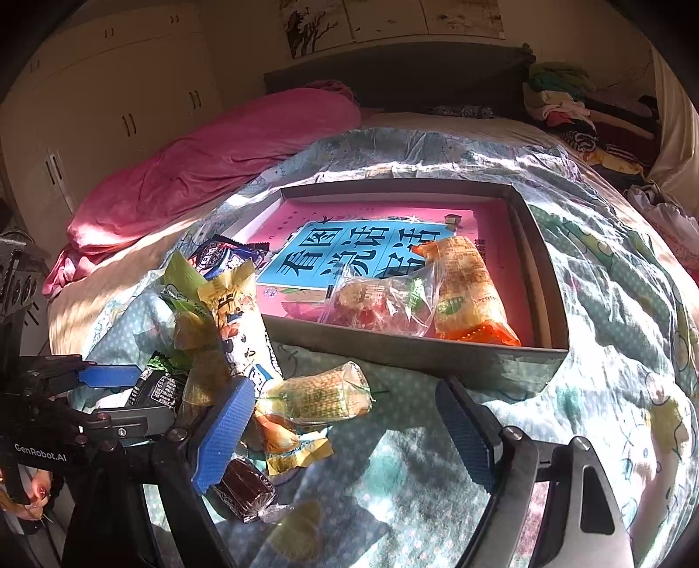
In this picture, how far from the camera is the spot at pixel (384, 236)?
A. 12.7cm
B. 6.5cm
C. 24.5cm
C
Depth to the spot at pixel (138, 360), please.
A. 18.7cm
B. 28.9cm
A
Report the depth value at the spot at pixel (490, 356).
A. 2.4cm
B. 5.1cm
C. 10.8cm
C
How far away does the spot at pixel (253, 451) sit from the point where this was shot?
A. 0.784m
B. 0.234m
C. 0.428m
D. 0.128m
D
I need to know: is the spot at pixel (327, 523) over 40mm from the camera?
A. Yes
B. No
A
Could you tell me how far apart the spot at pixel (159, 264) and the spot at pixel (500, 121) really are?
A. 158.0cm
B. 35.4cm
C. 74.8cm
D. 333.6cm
A
